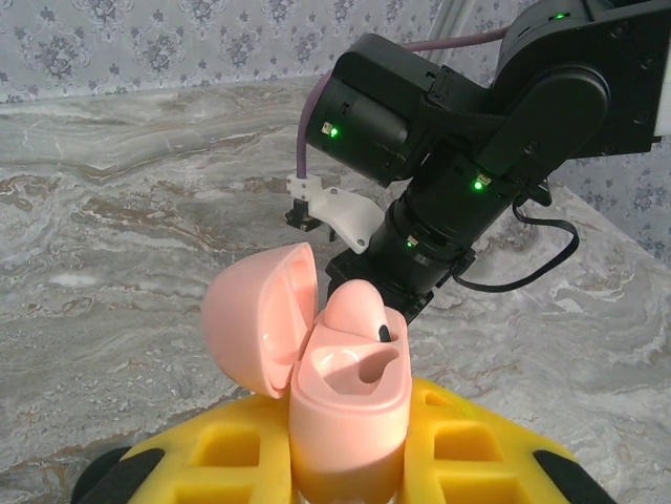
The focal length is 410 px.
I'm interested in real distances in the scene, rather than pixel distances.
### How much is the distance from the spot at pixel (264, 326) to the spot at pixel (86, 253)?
35.6 cm

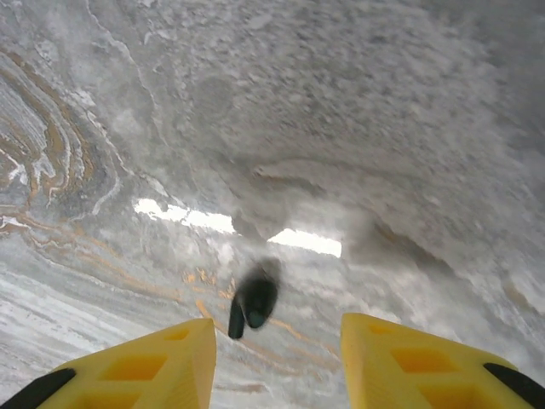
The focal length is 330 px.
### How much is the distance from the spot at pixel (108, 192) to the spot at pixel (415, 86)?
10.0 cm

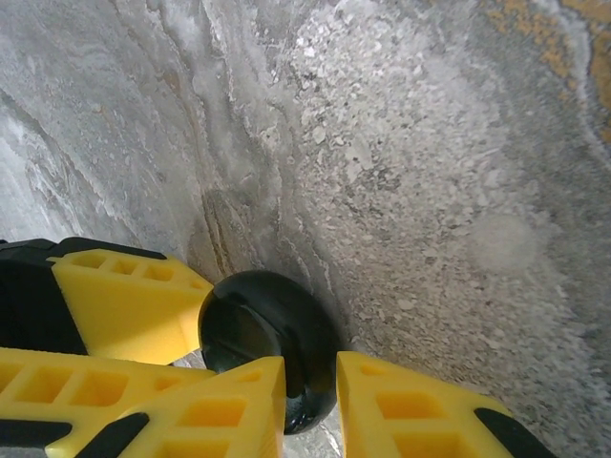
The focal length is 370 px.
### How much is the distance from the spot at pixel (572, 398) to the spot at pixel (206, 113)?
11.8 cm

